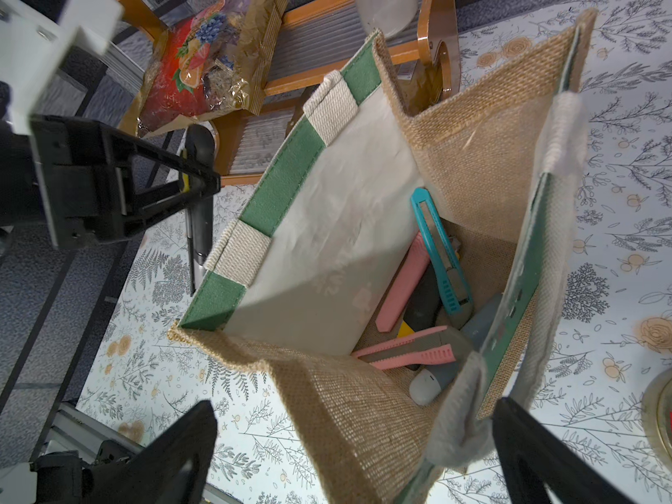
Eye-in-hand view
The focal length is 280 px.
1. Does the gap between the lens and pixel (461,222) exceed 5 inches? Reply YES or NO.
YES
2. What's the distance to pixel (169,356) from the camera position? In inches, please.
20.8
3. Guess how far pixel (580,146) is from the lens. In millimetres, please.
124
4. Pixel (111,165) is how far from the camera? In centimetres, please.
18.7
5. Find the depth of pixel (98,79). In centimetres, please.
71.0
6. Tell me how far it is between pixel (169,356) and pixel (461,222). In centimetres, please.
53.6
